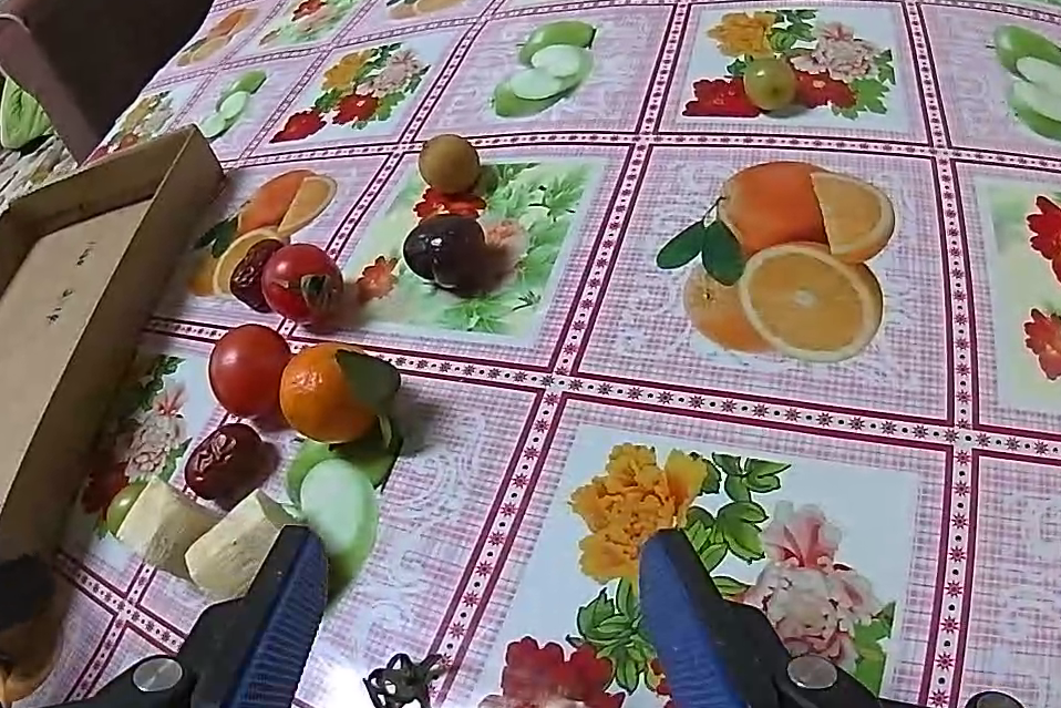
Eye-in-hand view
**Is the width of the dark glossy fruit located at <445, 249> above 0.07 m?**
No

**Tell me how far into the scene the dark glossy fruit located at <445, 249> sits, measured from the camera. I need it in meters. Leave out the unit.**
0.238

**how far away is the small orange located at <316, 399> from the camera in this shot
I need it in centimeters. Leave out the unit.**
20.3

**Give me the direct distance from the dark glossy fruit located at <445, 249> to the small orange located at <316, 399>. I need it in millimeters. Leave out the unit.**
72

